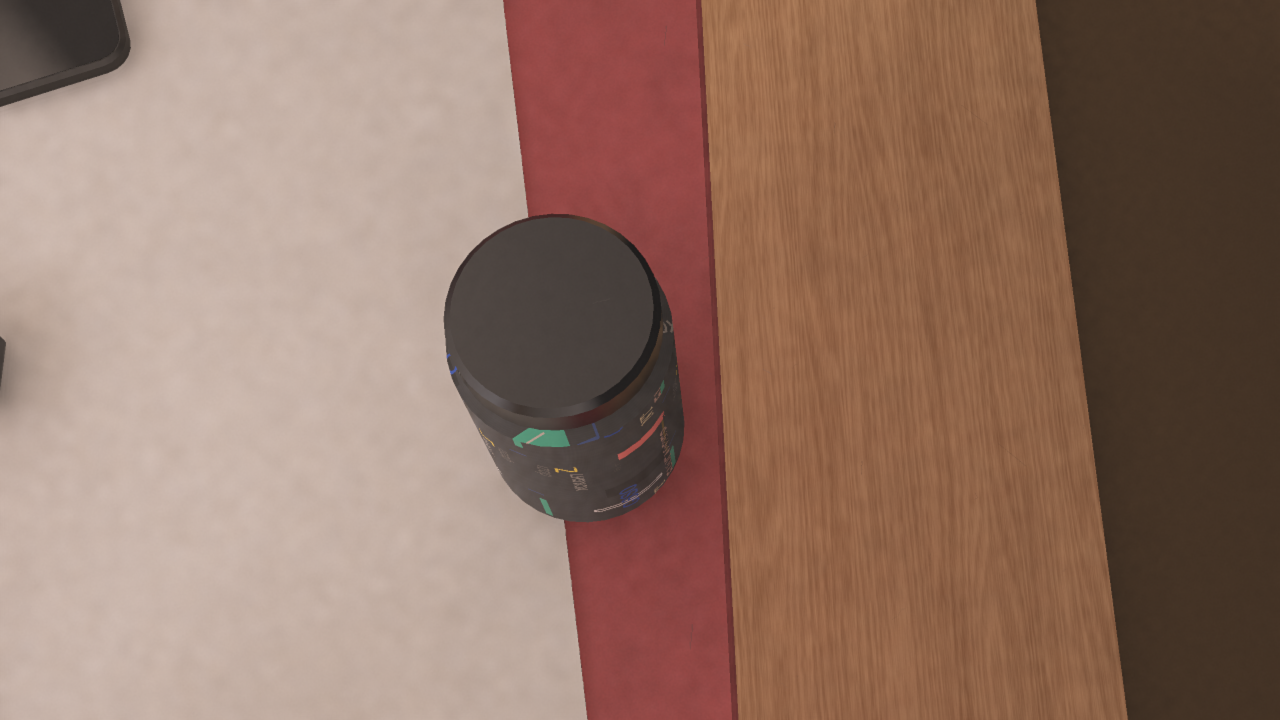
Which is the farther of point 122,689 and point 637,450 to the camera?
point 122,689

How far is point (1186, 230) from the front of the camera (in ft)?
3.18

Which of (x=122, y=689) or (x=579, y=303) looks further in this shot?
(x=122, y=689)

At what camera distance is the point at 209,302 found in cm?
57.0

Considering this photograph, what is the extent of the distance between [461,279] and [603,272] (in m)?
0.04

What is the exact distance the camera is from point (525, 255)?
1.473ft

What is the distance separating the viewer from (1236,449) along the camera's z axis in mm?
895

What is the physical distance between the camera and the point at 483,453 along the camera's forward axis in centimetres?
54.7

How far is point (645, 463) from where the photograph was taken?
0.50m

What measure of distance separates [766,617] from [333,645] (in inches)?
28.22

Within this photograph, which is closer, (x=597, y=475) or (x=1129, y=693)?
(x=597, y=475)

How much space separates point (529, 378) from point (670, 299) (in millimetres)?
133

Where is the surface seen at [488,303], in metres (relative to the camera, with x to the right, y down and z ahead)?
(-0.040, -0.015, 0.445)

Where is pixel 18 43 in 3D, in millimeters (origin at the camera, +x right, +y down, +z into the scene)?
(-222, -113, 600)

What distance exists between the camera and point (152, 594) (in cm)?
53.8

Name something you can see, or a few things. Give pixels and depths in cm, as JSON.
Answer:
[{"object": "jar", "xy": [567, 365], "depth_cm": 43.8}]

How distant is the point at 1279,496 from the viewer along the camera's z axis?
0.83 metres

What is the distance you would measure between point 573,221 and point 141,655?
0.21m
